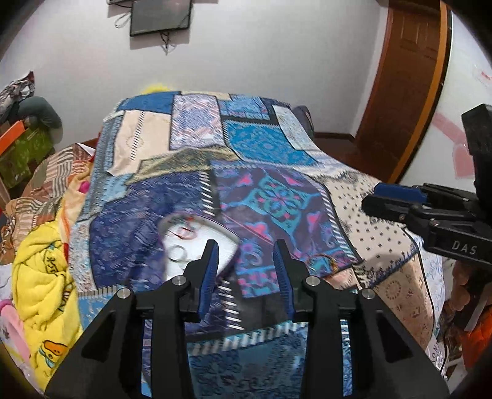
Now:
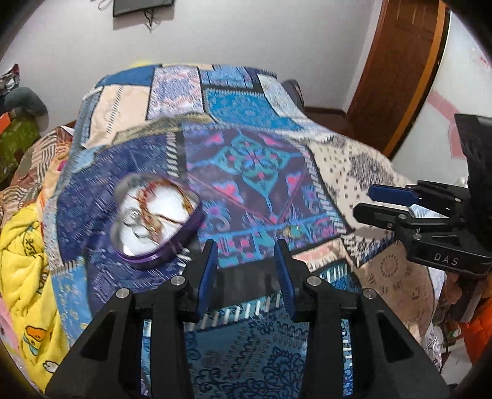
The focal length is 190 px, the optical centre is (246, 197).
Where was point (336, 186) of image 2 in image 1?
[349, 221]
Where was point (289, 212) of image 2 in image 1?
[310, 247]
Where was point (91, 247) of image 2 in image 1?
[133, 278]
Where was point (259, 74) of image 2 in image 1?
[274, 105]
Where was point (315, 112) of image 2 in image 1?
[324, 137]
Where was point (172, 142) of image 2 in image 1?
[206, 182]
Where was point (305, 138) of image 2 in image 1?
[321, 175]
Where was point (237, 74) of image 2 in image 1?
[254, 105]
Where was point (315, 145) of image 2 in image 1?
[331, 182]
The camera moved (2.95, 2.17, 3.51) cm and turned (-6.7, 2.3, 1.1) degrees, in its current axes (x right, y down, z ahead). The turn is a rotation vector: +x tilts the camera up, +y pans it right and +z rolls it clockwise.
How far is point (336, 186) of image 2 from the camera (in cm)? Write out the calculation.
Same point in image 1: (349, 221)
Lens distortion: too large to triangulate
Estimated depth ≈ 27.6 cm
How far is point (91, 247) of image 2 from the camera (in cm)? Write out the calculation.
Same point in image 1: (133, 278)
Lens distortion: too large to triangulate
Estimated depth ≈ 14.8 cm
